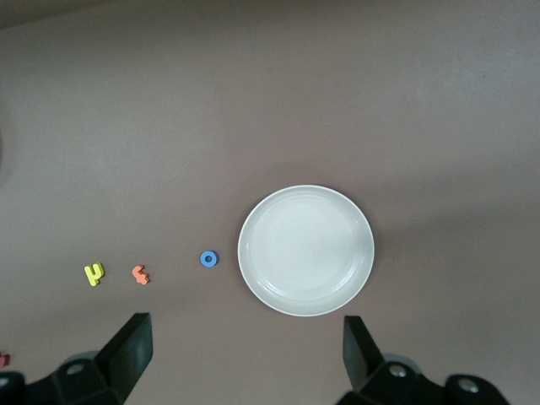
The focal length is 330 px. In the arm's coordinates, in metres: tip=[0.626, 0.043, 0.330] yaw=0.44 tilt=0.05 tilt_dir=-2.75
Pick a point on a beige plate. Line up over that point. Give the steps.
Beige plate: at (306, 249)
Spot straight below the gripper: (273, 218)
Offset right in the picture ≈ 0.049 m
Offset up in the picture ≈ -0.048 m
Picture right, in the arm's axes = (cos(yaw), sin(yaw)) = (cos(0.44), sin(0.44)) = (0.905, 0.426)
Picture up, in the arm's axes = (-sin(yaw), cos(yaw)) = (-0.426, 0.905)
Move = offset right × picture right + offset up × picture up = 0.049 × (0.905, 0.426) + (-0.048) × (-0.426, 0.905) = (0.065, -0.023) m
Target = tip + move = (0.626, 0.043) + (0.065, -0.023) = (0.691, 0.020) m
Length of the move = √(0.065² + (-0.023)²) = 0.069 m
Already lined up (within 0.02 m)? 0.069 ≥ 0.02, so no
